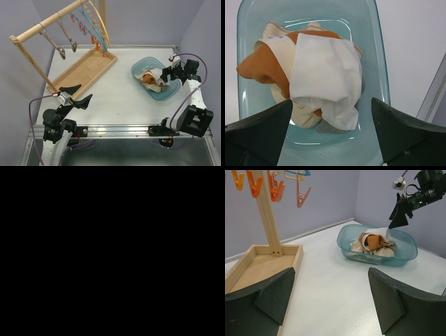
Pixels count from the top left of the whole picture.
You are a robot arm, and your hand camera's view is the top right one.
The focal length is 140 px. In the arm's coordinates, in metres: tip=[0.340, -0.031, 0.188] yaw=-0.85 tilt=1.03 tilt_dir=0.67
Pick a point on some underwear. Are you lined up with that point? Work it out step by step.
Underwear: at (325, 79)
Spot straight below the gripper: (330, 102)
Gap right in the image ≈ -0.007 m
Gap up in the image ≈ 0.031 m
Image right, in the arm's axes = (cos(yaw), sin(yaw)) = (cos(-0.85), sin(-0.85)) = (0.660, -0.751)
Image up, in the arm's axes = (-sin(yaw), cos(yaw)) = (0.751, 0.660)
Move = gap right × image right + gap up × image up = -0.007 × (0.660, -0.751) + 0.031 × (0.751, 0.660) = (0.019, 0.026) m
Goal = tip + move = (0.340, -0.031) + (0.019, 0.026) = (0.359, -0.005) m
Length of the move = √(0.019² + 0.026²) = 0.032 m
Lined up (within 0.02 m)? 0.032 ≥ 0.02, so no
